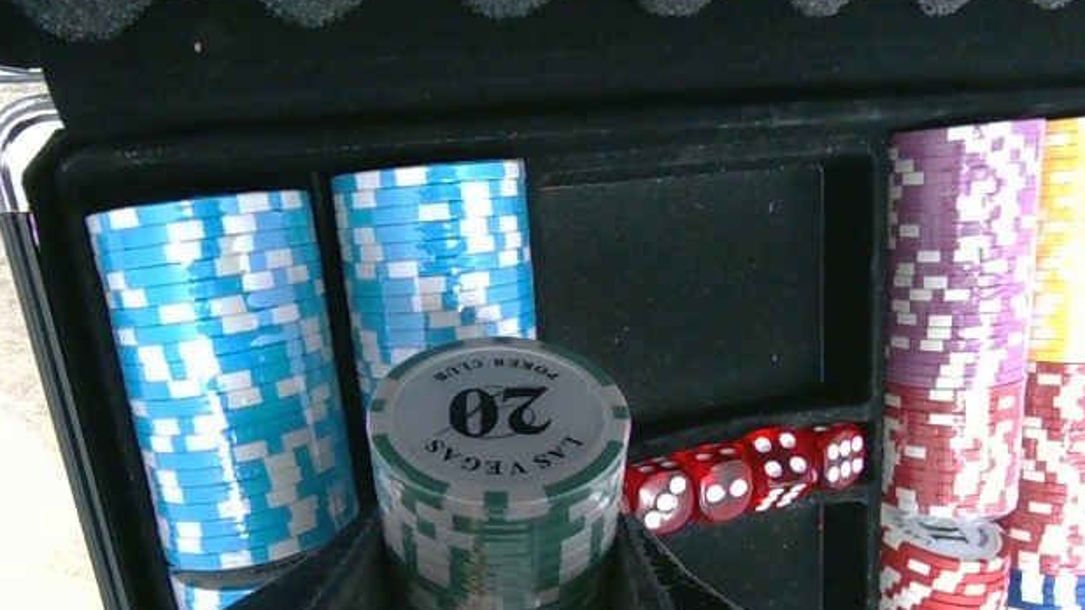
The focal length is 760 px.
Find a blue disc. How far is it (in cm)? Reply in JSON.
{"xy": [482, 169], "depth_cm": 14.1}
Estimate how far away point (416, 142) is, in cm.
14.1
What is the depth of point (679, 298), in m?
0.20
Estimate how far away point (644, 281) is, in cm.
20.1
